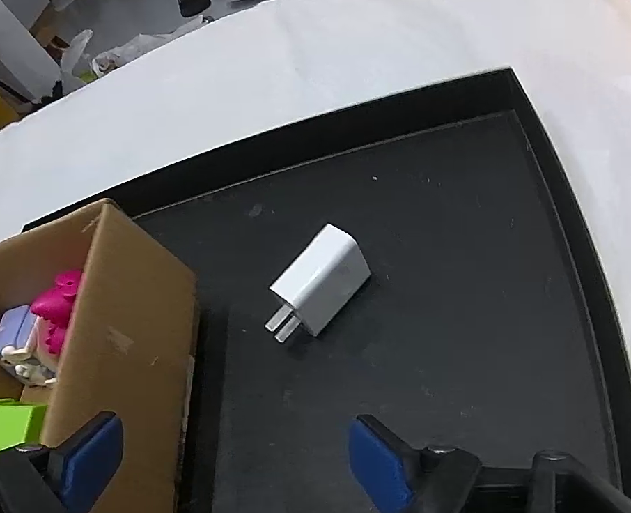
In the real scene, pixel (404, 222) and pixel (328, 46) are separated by 9 inches, point to point.
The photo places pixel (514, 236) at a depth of 10 inches.
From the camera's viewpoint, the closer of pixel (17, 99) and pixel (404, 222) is pixel (404, 222).
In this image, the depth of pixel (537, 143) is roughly 11 inches.
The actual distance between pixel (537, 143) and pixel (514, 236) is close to 2 inches.
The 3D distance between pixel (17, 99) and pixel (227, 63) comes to 57 inches.
